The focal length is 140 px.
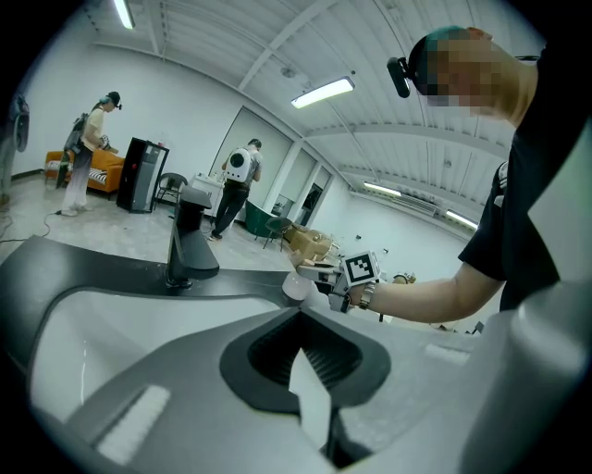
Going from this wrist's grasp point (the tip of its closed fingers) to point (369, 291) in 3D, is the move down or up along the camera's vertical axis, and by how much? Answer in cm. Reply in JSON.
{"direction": "down", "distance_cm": 6.4}

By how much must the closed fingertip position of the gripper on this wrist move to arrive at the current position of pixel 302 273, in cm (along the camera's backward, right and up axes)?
(-23.8, 0.8, -3.5)

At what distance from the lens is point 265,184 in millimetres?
3433

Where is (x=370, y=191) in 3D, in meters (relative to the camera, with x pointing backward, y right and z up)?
(-4.248, 2.477, 1.609)

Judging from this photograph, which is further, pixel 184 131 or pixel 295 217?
pixel 295 217

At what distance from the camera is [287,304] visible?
0.34m

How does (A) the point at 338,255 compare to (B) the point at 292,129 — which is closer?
(B) the point at 292,129

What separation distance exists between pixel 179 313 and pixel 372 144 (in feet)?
11.52

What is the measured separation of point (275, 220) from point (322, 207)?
7.105 feet

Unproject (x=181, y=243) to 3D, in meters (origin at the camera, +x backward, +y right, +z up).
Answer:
(-0.155, -0.152, -0.007)

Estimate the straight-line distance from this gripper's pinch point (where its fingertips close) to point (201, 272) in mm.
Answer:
122

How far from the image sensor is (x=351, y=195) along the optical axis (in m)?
4.82

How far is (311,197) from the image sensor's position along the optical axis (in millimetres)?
4432

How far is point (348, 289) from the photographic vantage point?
0.28 m

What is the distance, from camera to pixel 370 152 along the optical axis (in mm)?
2663

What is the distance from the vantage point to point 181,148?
191.3 cm

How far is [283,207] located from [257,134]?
2.11 m

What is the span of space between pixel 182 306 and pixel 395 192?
4.19 meters

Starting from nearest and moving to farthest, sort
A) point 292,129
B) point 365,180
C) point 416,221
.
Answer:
point 292,129
point 416,221
point 365,180

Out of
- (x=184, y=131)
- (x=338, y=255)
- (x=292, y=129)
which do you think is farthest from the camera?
(x=338, y=255)

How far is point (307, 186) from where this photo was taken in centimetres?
406.2

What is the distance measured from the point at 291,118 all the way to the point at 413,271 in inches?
198.34

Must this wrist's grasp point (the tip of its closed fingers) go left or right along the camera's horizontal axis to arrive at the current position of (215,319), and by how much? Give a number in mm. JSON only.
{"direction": "left", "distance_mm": 161}

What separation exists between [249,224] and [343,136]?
2.75 metres

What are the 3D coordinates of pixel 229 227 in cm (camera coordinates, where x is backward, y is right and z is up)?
(-275.8, -140.2, 24.4)

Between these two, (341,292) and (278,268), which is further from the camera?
(278,268)

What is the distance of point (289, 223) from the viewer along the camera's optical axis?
2.78m
